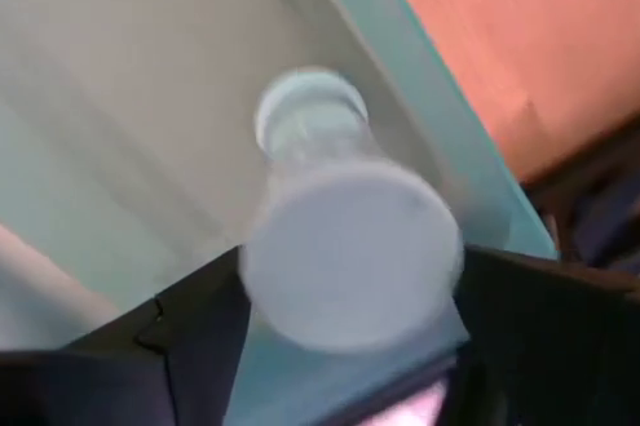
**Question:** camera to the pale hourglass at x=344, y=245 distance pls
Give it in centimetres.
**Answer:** 8.4

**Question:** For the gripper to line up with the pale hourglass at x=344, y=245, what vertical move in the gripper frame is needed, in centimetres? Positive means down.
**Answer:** -1.6

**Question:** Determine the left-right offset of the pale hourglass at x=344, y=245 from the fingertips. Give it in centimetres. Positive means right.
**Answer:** -0.5

